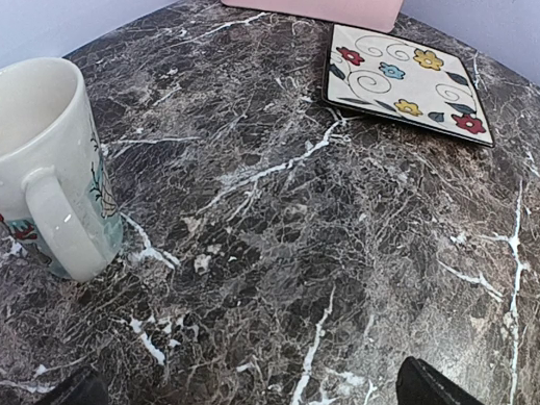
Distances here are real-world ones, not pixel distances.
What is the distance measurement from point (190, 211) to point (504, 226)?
0.30 m

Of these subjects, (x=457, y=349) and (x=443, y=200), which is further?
(x=443, y=200)

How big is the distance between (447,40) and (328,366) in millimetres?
591

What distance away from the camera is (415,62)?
452 millimetres

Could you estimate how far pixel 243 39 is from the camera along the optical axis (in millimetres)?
460

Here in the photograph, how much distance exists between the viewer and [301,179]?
314mm

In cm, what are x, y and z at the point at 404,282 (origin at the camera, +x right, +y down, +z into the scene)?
(10.5, 6.2, 26.1)

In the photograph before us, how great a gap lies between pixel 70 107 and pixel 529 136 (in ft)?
1.72

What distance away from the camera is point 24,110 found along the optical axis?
187mm

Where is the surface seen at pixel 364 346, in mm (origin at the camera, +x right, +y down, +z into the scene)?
(67, 99, 229)

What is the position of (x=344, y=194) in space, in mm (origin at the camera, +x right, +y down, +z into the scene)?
(66, -7, 308)

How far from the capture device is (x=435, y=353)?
0.23 meters

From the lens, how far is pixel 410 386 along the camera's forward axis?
87 mm

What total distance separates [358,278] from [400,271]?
0.120ft

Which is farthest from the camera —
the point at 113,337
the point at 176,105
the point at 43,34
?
the point at 43,34

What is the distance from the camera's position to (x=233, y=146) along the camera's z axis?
332 millimetres

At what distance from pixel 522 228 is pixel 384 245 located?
0.17 m

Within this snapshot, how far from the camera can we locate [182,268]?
0.25 metres

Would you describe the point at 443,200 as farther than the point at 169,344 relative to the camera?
Yes

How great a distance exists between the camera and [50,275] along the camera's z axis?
23.5cm

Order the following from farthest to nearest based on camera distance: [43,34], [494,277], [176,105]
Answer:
1. [43,34]
2. [176,105]
3. [494,277]

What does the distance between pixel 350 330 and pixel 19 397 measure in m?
0.24

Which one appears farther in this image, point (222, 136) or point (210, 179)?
point (222, 136)
